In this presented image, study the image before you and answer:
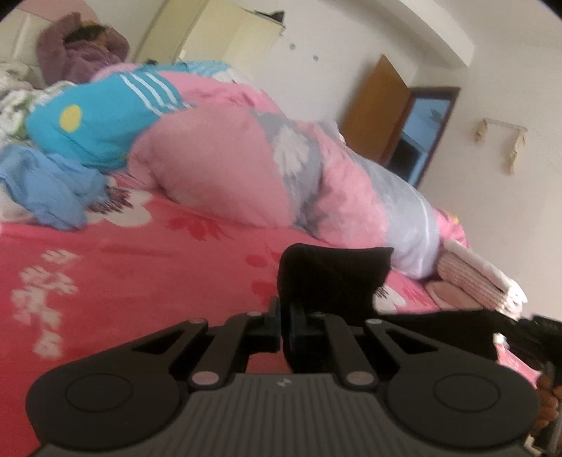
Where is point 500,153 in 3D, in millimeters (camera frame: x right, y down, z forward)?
(1619, -659, 1377)

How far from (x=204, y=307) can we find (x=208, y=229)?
9.60 inches

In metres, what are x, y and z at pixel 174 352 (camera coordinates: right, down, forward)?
(-0.033, 0.034, 0.070)

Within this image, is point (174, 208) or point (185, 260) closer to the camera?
point (185, 260)

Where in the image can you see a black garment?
[333, 271]

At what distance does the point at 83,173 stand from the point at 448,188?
2.285 m

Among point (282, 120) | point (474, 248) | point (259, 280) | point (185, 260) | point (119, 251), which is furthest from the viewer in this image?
point (474, 248)

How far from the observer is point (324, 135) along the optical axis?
0.676m

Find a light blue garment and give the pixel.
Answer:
(45, 186)

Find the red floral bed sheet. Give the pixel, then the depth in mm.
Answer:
[123, 274], 278 mm

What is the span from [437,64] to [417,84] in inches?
14.71

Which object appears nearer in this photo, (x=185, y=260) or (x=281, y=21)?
(x=185, y=260)

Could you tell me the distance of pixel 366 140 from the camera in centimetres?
255.7

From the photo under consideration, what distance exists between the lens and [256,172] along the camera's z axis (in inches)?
21.94

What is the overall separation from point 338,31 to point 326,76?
1.911ft

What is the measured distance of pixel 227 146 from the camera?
51.9 cm

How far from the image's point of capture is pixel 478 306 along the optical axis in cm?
57.9

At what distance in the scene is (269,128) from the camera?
23.54 inches

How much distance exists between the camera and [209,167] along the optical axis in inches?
19.71

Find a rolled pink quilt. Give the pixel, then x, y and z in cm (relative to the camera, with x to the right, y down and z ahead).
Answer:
(217, 168), at (-13.1, -14.9, 50.9)

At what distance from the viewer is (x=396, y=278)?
2.493 ft
